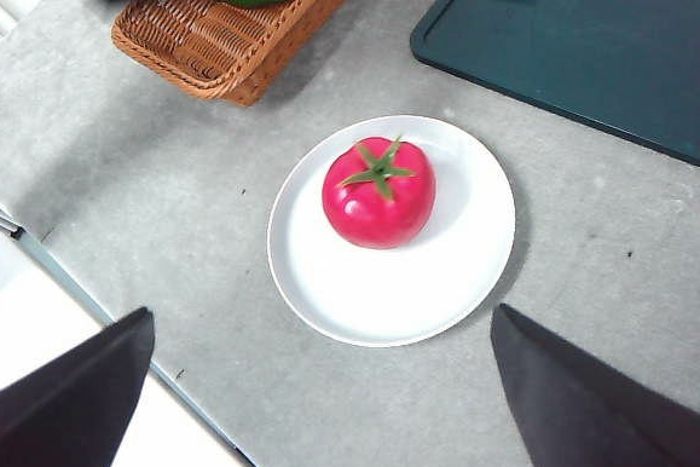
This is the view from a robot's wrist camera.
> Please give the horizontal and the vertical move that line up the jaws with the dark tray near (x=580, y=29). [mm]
Right 204mm; up 35mm.
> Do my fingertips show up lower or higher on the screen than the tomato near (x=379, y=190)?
Lower.
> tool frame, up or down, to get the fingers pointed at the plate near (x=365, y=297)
Down.
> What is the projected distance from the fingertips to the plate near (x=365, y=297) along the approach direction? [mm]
237mm.
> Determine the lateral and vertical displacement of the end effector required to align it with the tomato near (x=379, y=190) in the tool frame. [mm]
Right 37mm; down 58mm.
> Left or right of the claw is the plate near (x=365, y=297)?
Right.
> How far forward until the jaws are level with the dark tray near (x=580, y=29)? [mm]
347mm.
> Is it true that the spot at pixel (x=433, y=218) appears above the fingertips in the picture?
Yes.
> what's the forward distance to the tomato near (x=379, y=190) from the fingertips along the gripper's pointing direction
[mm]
234mm.
